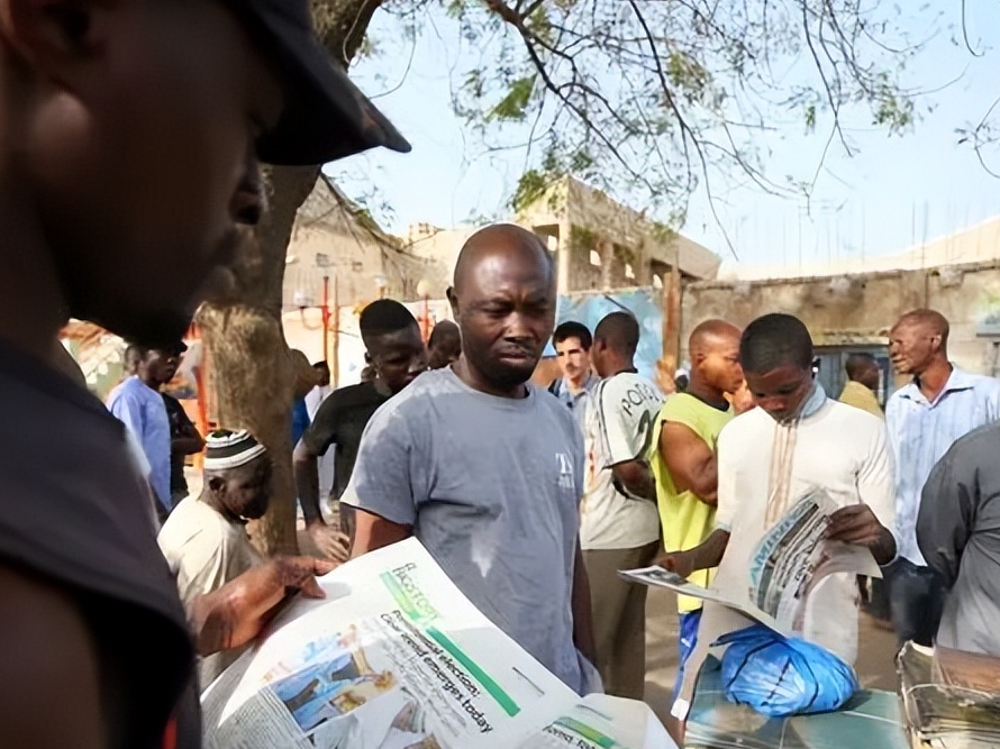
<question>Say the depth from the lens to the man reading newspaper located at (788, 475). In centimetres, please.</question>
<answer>I'd say 279.8 centimetres.</answer>
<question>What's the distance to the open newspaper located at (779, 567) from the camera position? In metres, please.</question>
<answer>Approximately 2.066 metres.</answer>
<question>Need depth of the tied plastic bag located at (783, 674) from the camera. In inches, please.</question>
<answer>Roughly 70.3 inches.</answer>
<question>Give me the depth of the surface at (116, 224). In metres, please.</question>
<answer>Its depth is about 0.811 metres.</answer>
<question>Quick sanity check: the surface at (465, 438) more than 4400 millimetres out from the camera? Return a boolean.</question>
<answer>False</answer>
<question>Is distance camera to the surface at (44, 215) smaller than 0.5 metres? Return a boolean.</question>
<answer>False</answer>
